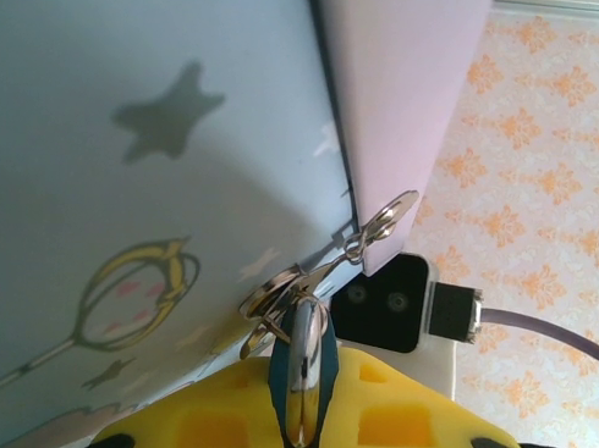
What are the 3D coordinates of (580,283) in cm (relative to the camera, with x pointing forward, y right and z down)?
(63.1, 36.7, 7.8)

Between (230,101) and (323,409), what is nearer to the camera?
(230,101)

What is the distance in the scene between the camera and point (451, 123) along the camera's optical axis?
27.08 inches

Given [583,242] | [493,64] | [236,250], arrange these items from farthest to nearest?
[493,64], [583,242], [236,250]

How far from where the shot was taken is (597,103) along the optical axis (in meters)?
0.66

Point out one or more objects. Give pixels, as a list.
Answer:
- pastel blue-and-pink rectangular tin (91, 94)

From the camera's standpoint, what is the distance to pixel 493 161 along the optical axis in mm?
671

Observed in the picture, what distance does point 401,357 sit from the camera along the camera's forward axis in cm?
20.5

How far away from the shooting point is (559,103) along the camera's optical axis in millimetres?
665

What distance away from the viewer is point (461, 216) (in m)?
0.67

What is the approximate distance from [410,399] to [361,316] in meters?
0.13

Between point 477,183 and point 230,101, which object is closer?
point 230,101

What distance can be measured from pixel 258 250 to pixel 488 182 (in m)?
0.66

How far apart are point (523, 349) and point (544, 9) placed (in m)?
0.47

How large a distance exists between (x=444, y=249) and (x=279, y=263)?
0.62 meters

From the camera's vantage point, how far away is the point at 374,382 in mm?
81

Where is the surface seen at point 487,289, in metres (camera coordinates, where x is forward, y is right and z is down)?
(0.648, 0.251, 0.088)

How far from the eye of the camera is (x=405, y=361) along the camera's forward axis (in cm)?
20.5
